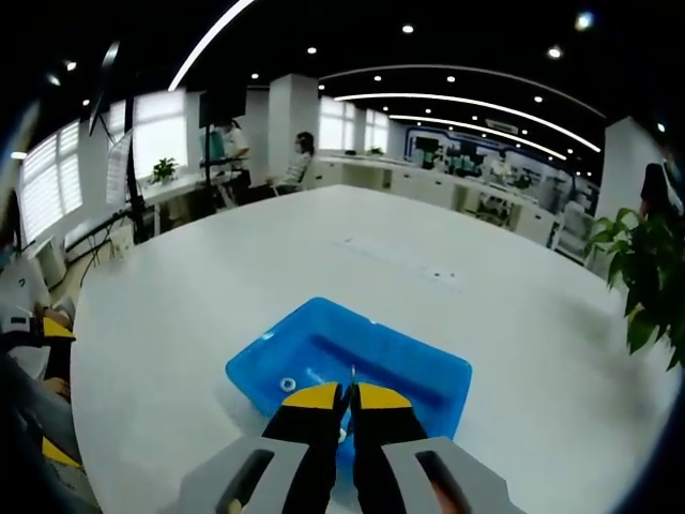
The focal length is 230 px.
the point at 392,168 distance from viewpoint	247.4 centimeters.
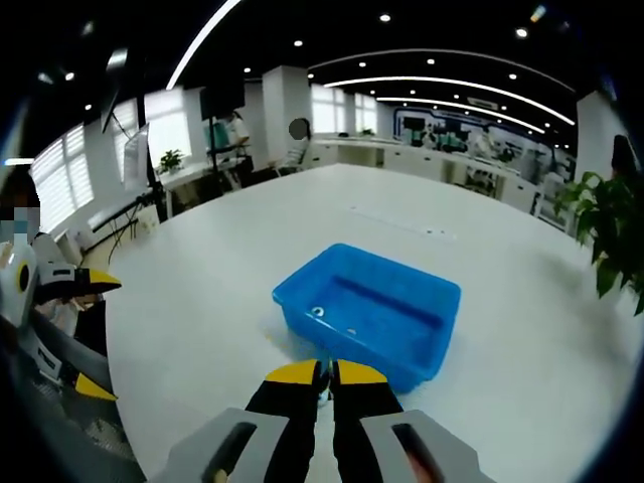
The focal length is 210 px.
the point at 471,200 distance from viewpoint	60.8 centimeters.
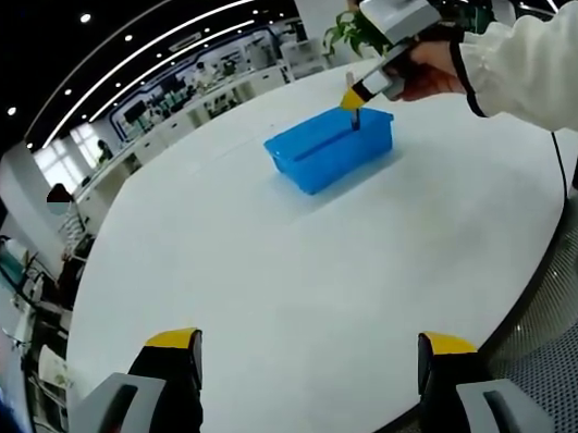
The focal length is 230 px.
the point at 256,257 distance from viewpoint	25.4 centimeters.
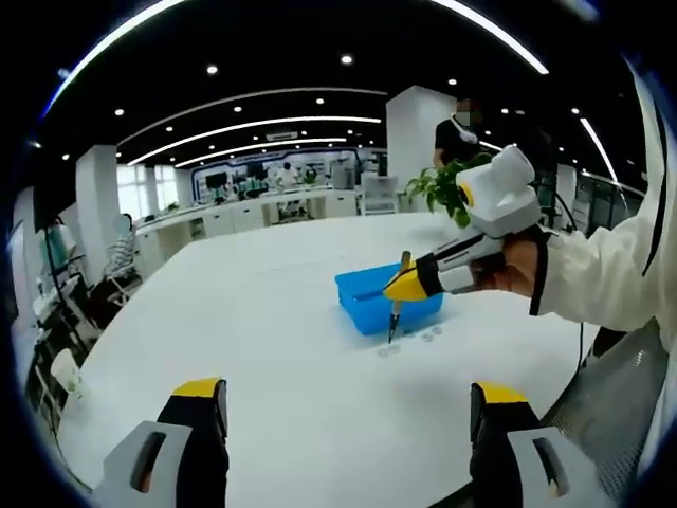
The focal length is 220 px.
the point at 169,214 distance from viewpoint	365.3 centimeters.
